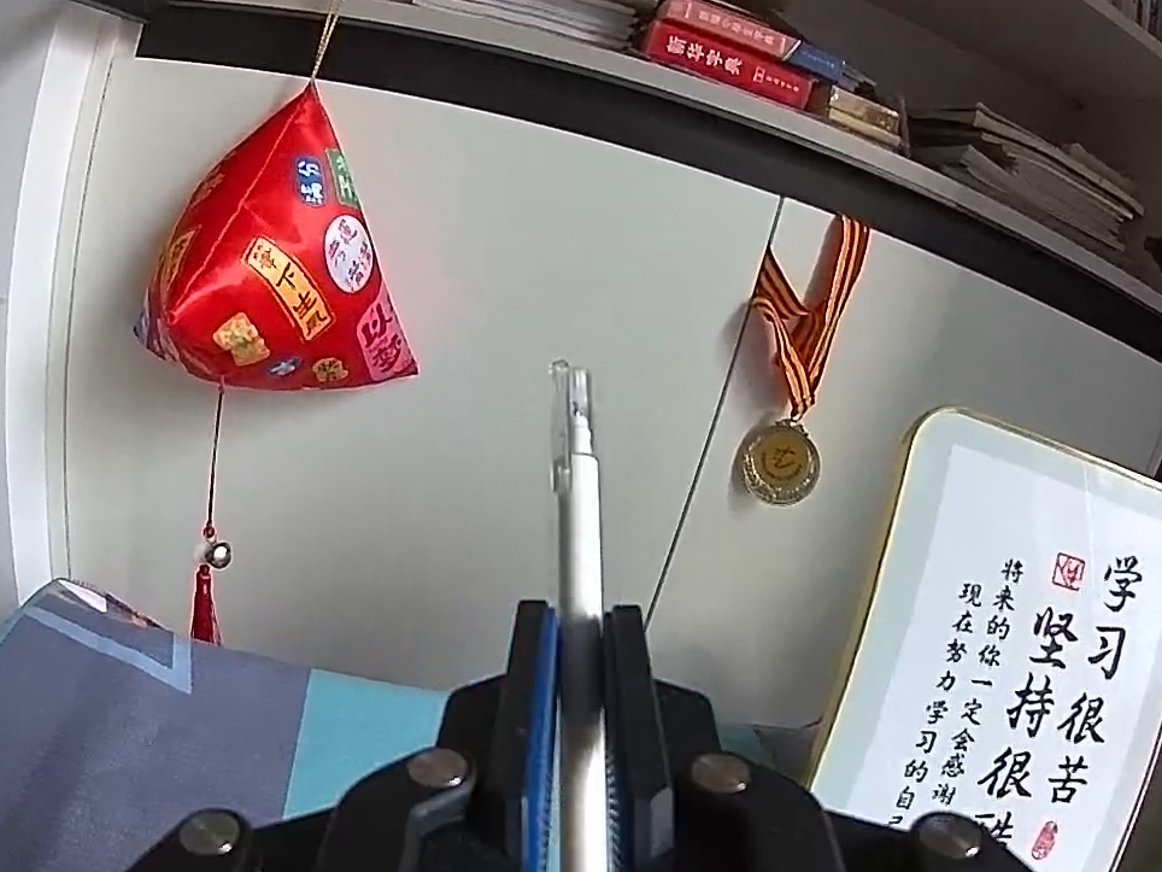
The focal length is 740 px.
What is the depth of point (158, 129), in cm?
43.9
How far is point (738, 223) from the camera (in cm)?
51.9
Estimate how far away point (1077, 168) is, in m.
0.651
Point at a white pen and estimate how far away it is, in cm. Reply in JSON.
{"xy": [574, 464], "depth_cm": 13.7}
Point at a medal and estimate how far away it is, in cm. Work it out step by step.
Pixel: (775, 460)
Edges: (742, 482), (814, 446)
Size in the image = sqrt((814 - 742)^2 + (482 - 446)^2) = 80 px
Real size ≈ 6.5 cm
Depth = focal length * real size / size in the image = 740 * 6.5 / 80 = 60.1 cm
